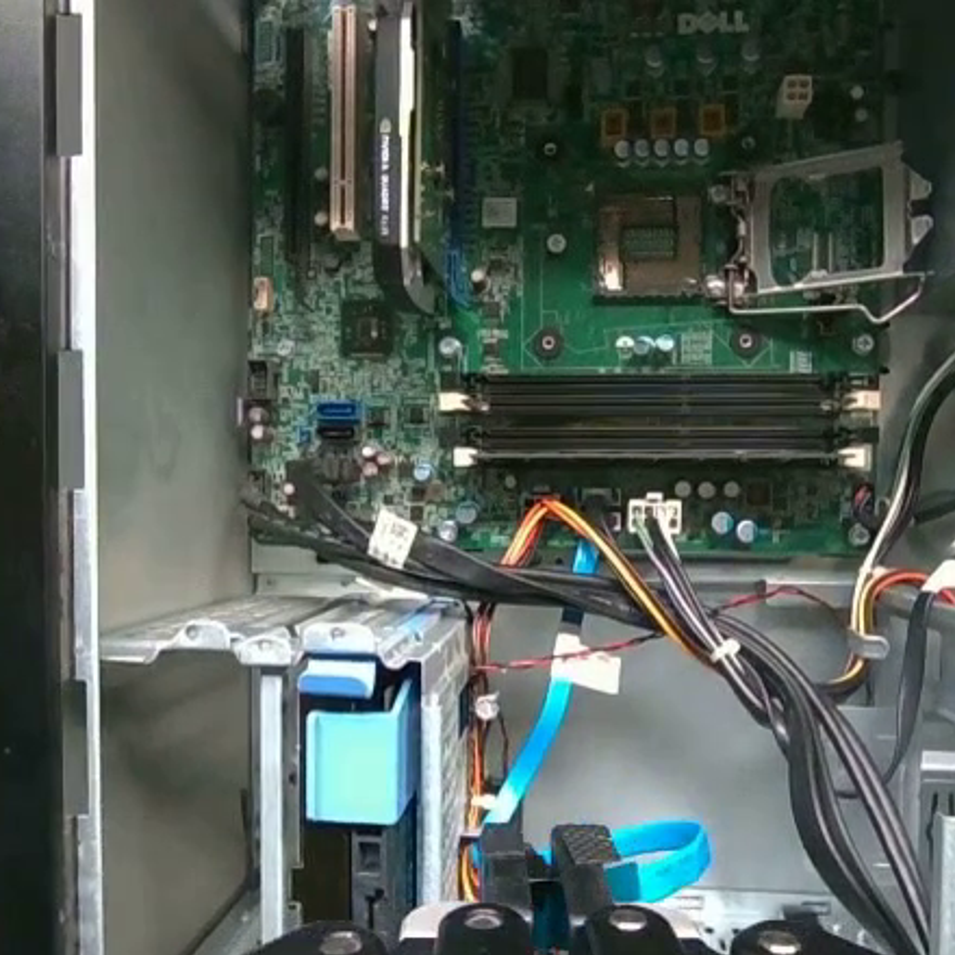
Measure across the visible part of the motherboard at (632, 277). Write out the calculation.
True size: about 24.5 cm
Opposite edges: (255, 277), (917, 277)
Size in the image = 917 - 255 = 662 px
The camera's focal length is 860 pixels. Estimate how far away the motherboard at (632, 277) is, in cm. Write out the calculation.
Depth = focal length * true size / size in the image = 860 * 24.5 / 662 = 31.8 cm
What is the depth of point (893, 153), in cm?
29.5
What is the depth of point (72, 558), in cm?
19.9
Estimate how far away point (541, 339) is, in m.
0.335
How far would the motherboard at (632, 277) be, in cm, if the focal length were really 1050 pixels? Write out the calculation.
Depth = focal length * true size / size in the image = 1050 * 24.5 / 662 = 38.9 cm
